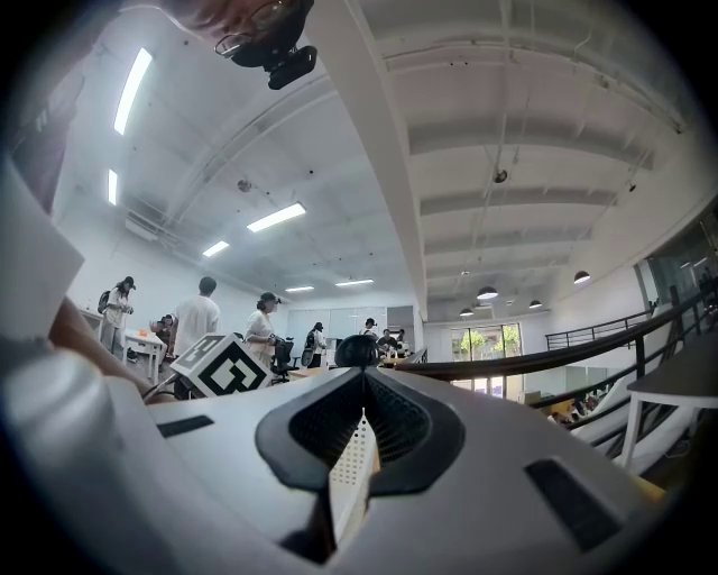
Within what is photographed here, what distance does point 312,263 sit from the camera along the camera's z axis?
18.997 ft

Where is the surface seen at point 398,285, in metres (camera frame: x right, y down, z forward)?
(1.308, 0.011, 5.931)

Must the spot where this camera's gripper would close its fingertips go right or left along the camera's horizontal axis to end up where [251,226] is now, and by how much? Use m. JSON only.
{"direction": "left", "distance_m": 1.870}

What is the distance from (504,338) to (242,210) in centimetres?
923.7

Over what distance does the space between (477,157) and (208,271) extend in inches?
293.41

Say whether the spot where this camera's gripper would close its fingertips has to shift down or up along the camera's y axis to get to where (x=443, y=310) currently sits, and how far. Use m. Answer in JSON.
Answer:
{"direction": "down", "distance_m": 0.945}

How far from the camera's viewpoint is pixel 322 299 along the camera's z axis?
6.472 meters

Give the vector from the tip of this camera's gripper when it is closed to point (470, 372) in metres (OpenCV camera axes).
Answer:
(0.534, 0.368, 0.581)

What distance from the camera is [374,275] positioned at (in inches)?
248.39

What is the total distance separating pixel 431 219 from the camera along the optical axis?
3.635m

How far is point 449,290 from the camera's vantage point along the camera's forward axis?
248.13 inches

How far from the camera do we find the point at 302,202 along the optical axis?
10.480 feet

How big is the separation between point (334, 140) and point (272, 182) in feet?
4.701

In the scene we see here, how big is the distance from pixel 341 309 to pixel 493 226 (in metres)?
5.425

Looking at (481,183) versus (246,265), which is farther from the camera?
(246,265)

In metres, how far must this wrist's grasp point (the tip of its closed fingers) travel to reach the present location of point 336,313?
6.207

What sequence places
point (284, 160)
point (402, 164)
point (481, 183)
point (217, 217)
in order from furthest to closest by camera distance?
point (217, 217) > point (481, 183) > point (284, 160) > point (402, 164)

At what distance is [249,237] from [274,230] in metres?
0.917

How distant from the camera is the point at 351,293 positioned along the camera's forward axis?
6295mm

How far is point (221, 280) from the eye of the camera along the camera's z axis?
4.741 meters

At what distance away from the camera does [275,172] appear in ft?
8.027

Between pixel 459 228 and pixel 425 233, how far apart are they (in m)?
0.879

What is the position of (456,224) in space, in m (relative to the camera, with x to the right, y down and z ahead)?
(2.299, -1.504, 3.703)

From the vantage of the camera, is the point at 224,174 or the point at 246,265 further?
the point at 246,265

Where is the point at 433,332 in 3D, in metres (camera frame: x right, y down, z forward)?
(2.749, 1.825, 6.097)

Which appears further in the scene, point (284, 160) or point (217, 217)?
point (217, 217)

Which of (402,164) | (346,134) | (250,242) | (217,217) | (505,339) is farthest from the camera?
(505,339)
